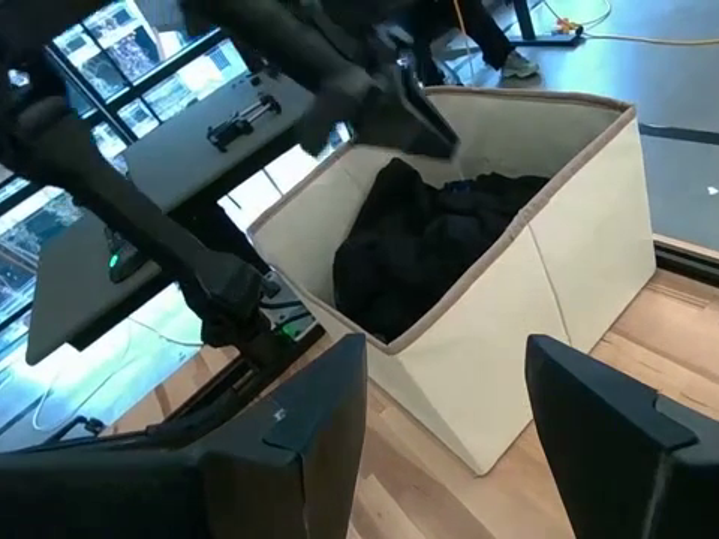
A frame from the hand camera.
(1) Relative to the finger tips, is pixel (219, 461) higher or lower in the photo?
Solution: Pixel (219, 461) is lower in the photo.
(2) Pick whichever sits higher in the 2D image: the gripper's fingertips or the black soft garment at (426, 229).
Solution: The black soft garment at (426, 229) is higher in the 2D image.
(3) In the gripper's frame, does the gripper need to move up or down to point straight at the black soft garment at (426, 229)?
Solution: In the gripper's own frame, the vertical direction toward the black soft garment at (426, 229) is down.
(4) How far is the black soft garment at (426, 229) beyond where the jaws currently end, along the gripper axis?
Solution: The axial distance from the jaws to the black soft garment is 38.5 cm.
